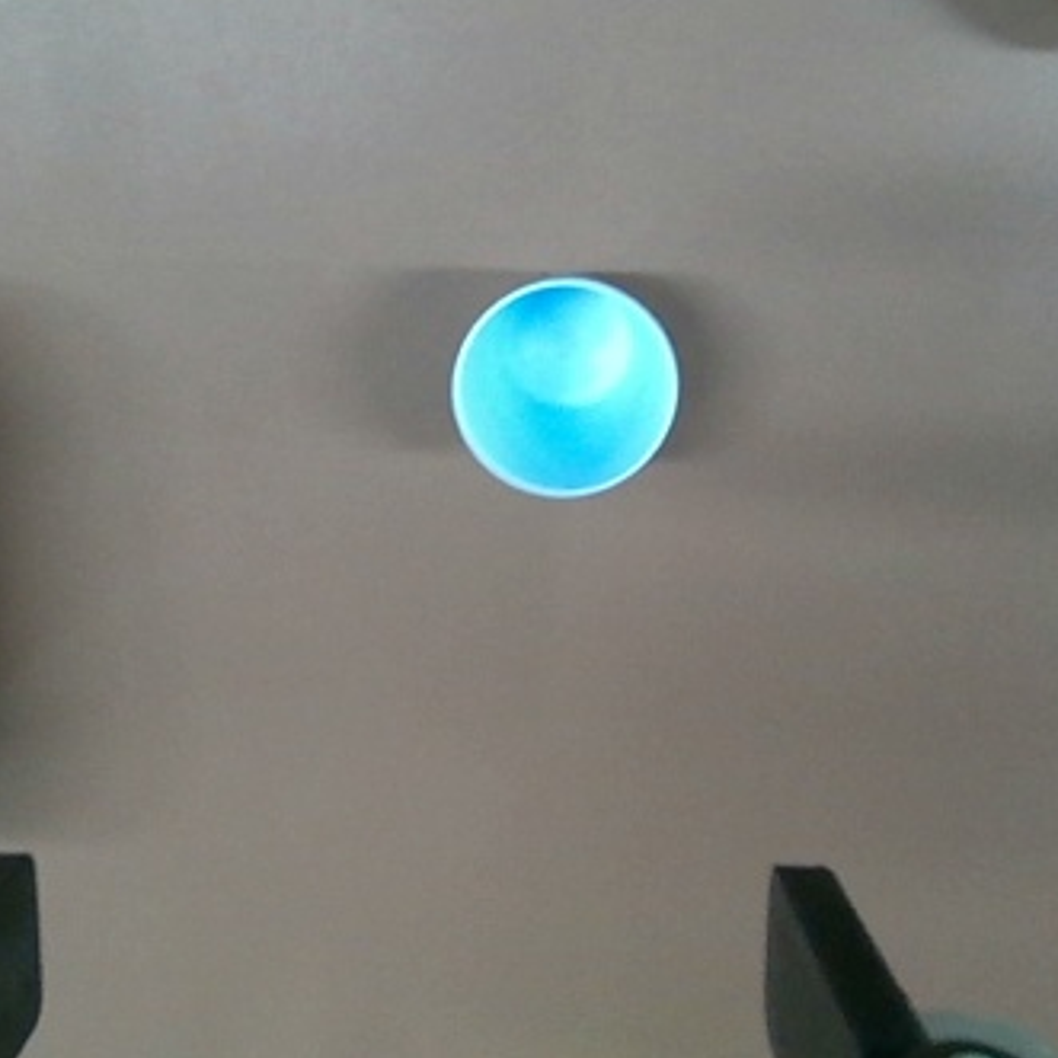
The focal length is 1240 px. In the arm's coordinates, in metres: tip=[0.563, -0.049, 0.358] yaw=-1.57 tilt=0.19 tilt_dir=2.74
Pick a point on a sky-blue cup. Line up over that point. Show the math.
Sky-blue cup: at (570, 369)
Where the gripper would land: (521, 391)
Offset right in the image ≈ 0.020 m
Offset up in the image ≈ 0.009 m
Image right, in the arm's axes = (cos(yaw), sin(yaw)) = (cos(-1.57), sin(-1.57)) = (0.001, -1.000)
Image up, in the arm's axes = (-sin(yaw), cos(yaw)) = (1.000, 0.001)
Move = offset right × image right + offset up × image up = 0.020 × (0.001, -1.000) + 0.009 × (1.000, 0.001) = (0.009, -0.020) m
Target = tip + move = (0.563, -0.049) + (0.009, -0.020) = (0.572, -0.069) m
Length of the move = √(0.009² + (-0.020)²) = 0.022 m
Lined up before moving (within 0.02 m)? 0.022 ≥ 0.02, so no
